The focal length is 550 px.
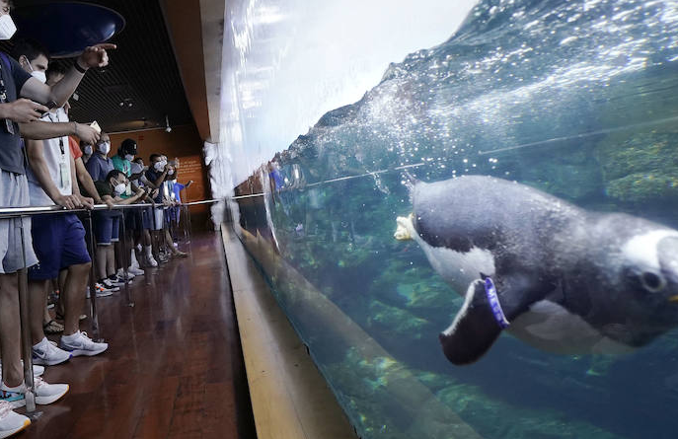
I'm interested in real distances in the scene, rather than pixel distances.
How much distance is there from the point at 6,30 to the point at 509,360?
7.61 ft

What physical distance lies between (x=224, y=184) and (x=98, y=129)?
8154 millimetres

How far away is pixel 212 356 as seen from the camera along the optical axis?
2.74m

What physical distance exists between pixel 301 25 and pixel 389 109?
787 millimetres

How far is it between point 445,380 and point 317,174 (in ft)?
3.09

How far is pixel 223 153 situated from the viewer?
11.2 m

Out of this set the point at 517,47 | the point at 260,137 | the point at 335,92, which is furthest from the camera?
the point at 260,137

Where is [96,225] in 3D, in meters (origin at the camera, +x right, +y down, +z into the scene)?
(-1.99, 0.04, 4.34)

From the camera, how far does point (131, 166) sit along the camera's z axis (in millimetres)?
8224

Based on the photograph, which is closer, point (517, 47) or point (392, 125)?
point (517, 47)

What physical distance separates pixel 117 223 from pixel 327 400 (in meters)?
3.66

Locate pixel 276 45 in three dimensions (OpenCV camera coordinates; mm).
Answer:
(-260, -700, 2188)

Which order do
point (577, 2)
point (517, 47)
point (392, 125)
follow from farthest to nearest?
point (392, 125)
point (517, 47)
point (577, 2)

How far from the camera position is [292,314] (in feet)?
9.30

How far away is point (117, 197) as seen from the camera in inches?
211

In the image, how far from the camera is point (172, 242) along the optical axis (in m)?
9.63

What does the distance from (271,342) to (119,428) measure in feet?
2.95

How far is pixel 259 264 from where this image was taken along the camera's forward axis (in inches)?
207

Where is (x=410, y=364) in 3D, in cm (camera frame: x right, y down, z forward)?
(14, 30, 119)

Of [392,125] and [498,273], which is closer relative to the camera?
[498,273]

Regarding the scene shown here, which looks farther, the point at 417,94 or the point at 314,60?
the point at 314,60

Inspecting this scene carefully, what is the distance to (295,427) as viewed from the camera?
66.7 inches

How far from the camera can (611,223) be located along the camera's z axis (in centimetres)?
57
